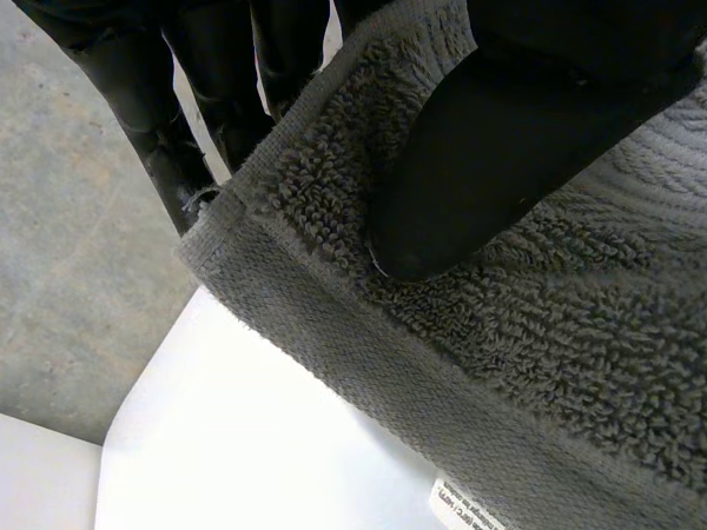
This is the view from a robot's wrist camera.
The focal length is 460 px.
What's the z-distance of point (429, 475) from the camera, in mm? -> Roughly 145 millimeters.
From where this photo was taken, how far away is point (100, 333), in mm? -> Roughly 489 millimeters from the viewpoint.
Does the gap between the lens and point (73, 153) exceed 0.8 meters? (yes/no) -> No
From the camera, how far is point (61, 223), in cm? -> I'd estimate 45.4 centimeters.
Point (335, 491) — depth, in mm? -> Roughly 176 millimeters.
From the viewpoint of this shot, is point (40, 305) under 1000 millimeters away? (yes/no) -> Yes
